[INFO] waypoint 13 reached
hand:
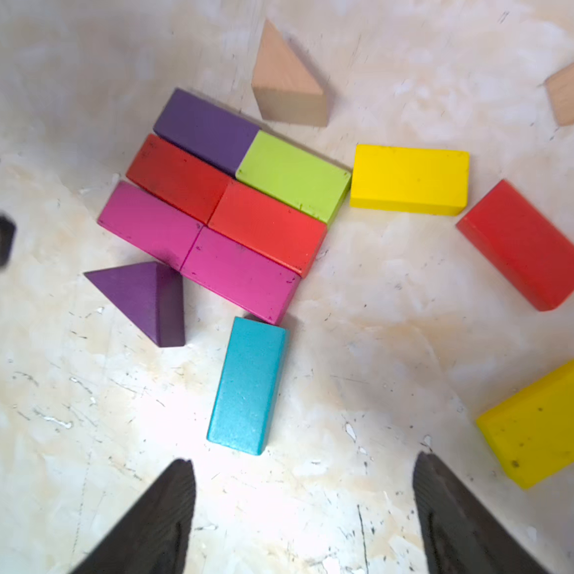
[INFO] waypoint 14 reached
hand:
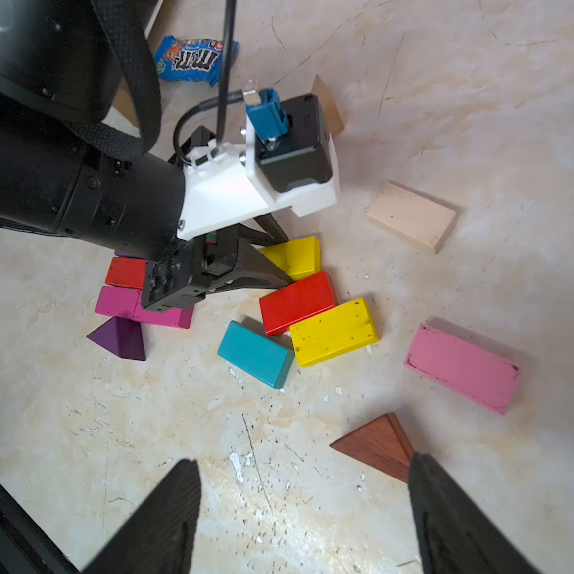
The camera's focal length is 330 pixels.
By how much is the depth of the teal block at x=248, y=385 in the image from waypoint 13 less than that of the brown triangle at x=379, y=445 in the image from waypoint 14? 1.0 inches.
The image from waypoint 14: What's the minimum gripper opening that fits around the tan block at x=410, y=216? About 1.4 inches.
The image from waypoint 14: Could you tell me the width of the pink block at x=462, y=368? About 1.2 inches.
